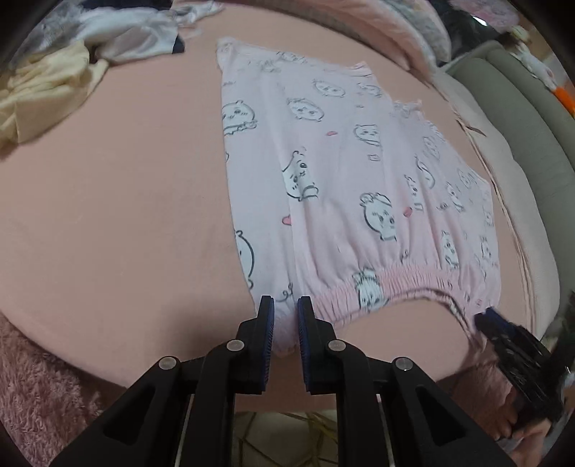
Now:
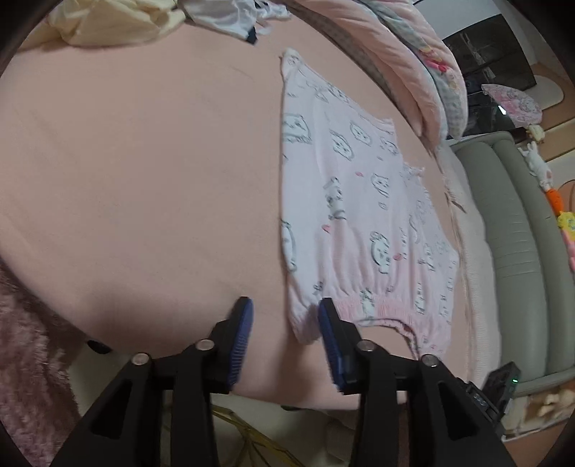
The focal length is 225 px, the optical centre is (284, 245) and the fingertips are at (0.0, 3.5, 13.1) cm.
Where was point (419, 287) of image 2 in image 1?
[447, 238]
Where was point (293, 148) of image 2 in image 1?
[234, 141]
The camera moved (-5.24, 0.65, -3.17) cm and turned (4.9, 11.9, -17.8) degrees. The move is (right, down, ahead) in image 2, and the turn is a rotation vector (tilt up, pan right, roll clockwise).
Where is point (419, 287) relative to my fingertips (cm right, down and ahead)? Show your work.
In image 1: (447, 238)
Lens distortion: too large to triangulate
Depth by eye ≈ 26.0 cm
Right of the camera ≈ 18.2 cm
Down from the camera ≈ 5.7 cm
Offset = (right, down, depth) - fingertips = (18.2, 5.7, 26.0) - (0.0, 3.5, 13.1) = (18.2, 2.2, 12.9) cm
Between the fingers? no
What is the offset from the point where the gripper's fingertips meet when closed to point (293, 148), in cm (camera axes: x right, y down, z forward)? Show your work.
In image 1: (234, 141)
Lens distortion: small
Without the rotation = (234, 141) rotated by (-4.9, -11.9, 17.8) degrees = (219, 141)
Disparity in x = 219 - 293 = -74 px
Pixels from centre = 219 - 284 = -65 px
Depth = (focal length * move right - pixels from centre * move ahead) / disparity = (225 * (-5.24) - (-65) * (-3.17)) / (-74) = (-1179 - 206.05) / (-74) = -1385.05 / (-74) = 18.7 cm
Right of the camera ≈ 0.8 cm
Down from the camera ≈ -8.6 cm
Offset = (right, down, depth) - fingertips = (0.8, -8.6, 18.7) - (0.0, 3.5, 13.1) = (0.8, -12.1, 5.6) cm
Between the fingers? no
